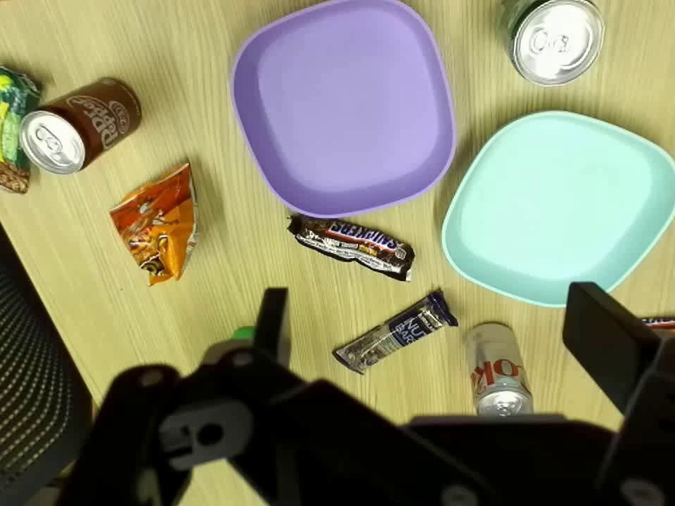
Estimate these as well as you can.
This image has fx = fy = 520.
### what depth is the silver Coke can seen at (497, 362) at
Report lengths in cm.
Approximately 51.7 cm.

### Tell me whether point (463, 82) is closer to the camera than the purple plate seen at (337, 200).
Yep.

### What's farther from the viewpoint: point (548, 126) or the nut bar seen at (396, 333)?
The nut bar seen at (396, 333).

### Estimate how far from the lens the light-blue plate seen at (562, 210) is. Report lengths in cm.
Approximately 49.0 cm.

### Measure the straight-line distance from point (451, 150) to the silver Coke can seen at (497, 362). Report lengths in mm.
Approximately 219 mm.

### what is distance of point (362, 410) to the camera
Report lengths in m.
Approximately 0.092 m.

